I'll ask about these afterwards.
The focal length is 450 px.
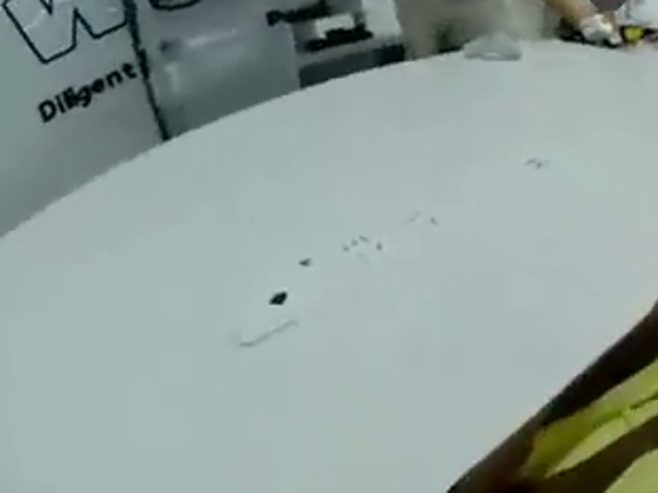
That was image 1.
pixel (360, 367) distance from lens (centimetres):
19
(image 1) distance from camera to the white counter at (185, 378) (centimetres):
21
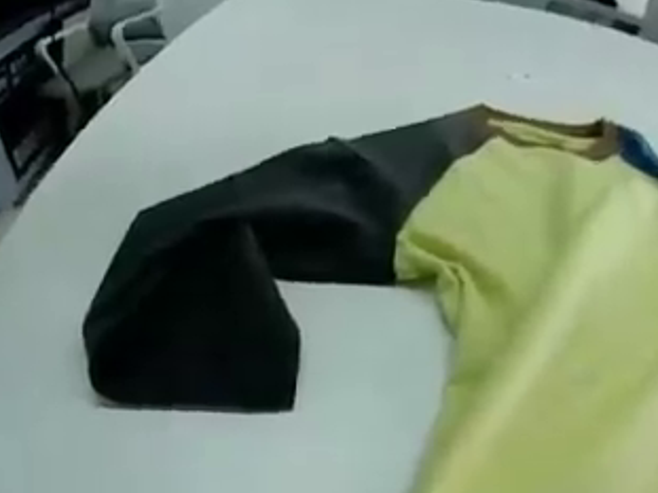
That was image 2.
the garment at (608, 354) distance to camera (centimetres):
18
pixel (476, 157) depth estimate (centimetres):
31
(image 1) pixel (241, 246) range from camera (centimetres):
31
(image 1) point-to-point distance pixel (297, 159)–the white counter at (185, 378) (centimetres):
28
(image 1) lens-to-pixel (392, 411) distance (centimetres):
16
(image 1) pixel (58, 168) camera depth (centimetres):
200
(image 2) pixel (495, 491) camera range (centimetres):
14
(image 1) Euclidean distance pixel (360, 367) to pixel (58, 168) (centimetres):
236
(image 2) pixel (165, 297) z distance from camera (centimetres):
20
